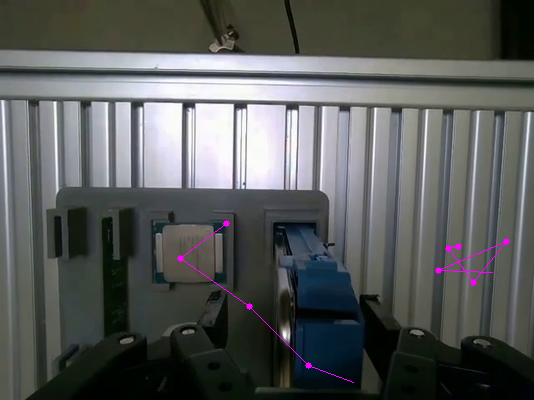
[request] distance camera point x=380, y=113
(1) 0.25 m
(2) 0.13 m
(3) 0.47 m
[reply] (1)
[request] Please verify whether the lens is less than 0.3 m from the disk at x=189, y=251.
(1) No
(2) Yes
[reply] (2)
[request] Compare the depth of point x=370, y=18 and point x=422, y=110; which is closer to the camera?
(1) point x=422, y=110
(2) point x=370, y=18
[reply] (1)
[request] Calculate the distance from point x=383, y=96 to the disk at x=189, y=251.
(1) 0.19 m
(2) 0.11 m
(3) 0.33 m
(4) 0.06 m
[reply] (1)
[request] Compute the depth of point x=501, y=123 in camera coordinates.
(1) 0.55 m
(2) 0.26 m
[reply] (2)
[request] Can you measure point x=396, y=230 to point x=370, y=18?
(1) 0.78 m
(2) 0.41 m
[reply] (1)
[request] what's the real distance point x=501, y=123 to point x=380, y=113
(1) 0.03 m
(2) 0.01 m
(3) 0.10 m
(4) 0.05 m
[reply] (3)
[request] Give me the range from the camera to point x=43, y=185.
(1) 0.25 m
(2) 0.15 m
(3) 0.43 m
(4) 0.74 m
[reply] (1)
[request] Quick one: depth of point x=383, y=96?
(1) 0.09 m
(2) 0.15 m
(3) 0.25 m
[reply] (3)
